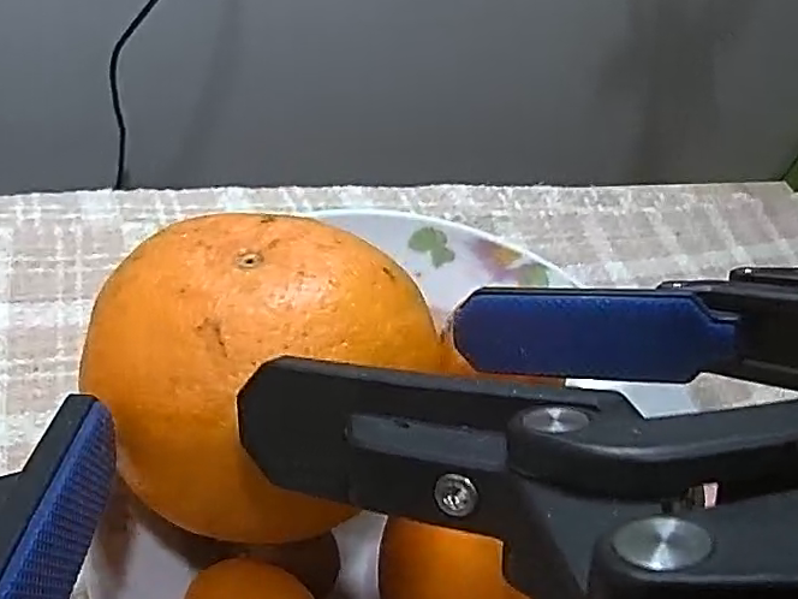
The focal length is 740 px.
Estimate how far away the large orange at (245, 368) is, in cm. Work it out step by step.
Physical size ≈ 6.3 cm
Edge pixels: (157, 512), (333, 228)
Apparent size = √((333 - 157)² + (512 - 228)²) = 334 px
Depth = focal length × physical size / apparent size = 740 × 6.3 / 334 = 14.0 cm
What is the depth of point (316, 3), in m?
0.428
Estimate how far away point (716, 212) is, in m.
0.352
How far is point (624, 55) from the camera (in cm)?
53.8
